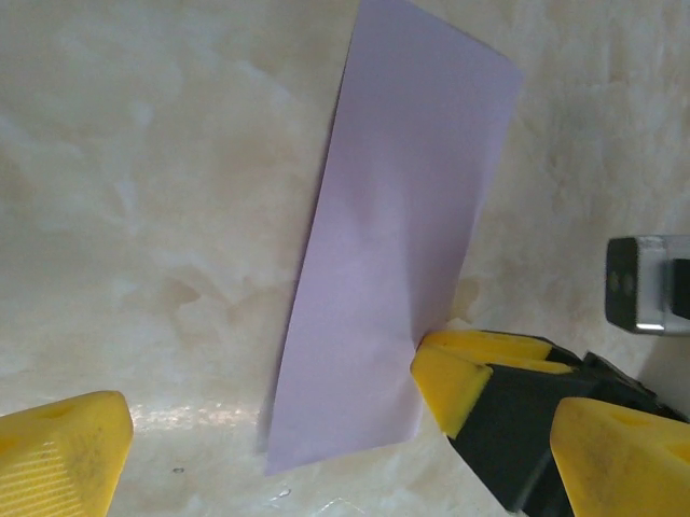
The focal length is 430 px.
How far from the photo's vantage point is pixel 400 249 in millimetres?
196

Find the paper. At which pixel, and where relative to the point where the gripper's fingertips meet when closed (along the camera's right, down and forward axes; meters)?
(399, 238), offset (0.027, -0.045, 0.101)

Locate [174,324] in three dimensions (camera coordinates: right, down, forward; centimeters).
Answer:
(-5.4, 2.1, 14.1)

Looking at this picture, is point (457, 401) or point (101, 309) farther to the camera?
point (457, 401)

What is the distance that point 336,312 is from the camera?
0.599 ft

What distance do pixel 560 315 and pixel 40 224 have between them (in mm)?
322

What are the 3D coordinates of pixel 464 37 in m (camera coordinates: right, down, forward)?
(0.056, -0.101, 0.188)

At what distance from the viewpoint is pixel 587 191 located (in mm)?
293

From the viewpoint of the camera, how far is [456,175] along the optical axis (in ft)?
0.680

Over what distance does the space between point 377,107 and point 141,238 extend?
102 millimetres

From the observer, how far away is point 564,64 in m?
0.240

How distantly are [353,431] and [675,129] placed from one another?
14.97 inches

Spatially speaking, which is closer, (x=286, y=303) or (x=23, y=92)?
(x=23, y=92)

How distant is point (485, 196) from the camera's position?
0.740 feet

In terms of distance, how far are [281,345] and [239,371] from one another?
1.9 centimetres

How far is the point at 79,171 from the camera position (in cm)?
11.5

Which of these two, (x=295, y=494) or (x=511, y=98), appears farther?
(x=511, y=98)

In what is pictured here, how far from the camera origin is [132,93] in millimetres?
117
